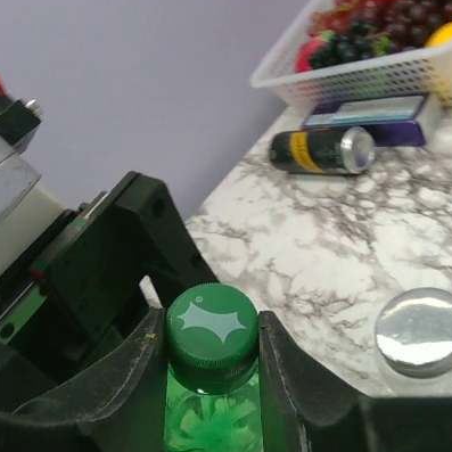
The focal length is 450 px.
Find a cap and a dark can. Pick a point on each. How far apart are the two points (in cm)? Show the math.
Cap: at (425, 328), depth ≈ 24.8 cm
Dark can: at (328, 151), depth ≈ 54.7 cm
Gap across the image ≈ 17.3 cm
Depth gap = 54.7 − 24.8 = 29.9 cm
Straight-line distance = √(gap across the image² + depth gap²) = √(17.3² + 29.9²) = 34.5 cm
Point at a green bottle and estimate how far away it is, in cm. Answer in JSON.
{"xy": [212, 405], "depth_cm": 15.3}
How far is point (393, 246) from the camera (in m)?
0.463
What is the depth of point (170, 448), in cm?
17.0
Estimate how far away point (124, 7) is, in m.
0.647
